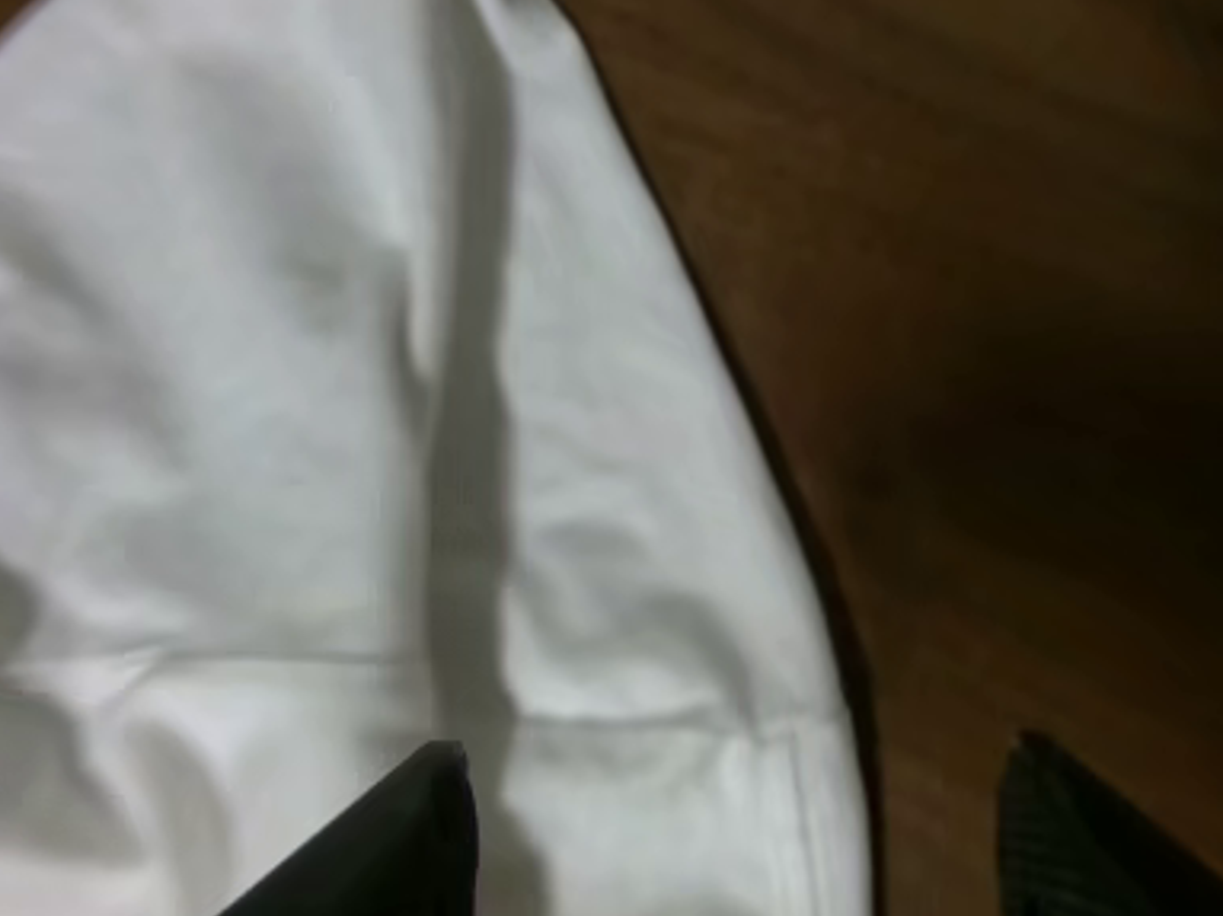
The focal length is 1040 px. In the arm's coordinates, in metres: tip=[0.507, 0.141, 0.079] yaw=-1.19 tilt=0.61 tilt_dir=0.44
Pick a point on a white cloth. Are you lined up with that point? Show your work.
White cloth: pixel (301, 496)
Where the gripper would land, going straight down: (752, 733)
Gap right in the picture ~ -0.082 m
Gap up in the picture ~ 0.041 m
Picture right, in the arm's axes = (cos(yaw), sin(yaw)) = (cos(-1.19), sin(-1.19)) = (0.372, -0.928)
Picture up, in the arm's axes = (-sin(yaw), cos(yaw)) = (0.928, 0.372)
Move = gap right * picture right + gap up * picture up = -0.082 * (0.372, -0.928) + 0.041 * (0.928, 0.372) = (0.008, 0.091) m
Target = tip + move = (0.507, 0.141) + (0.008, 0.091) = (0.515, 0.232) m
Distance to move = sqrt(0.008**2 + 0.091**2) = 0.091 m
Lined up (within 0.02 m)? 0.091 >= 0.02, so no
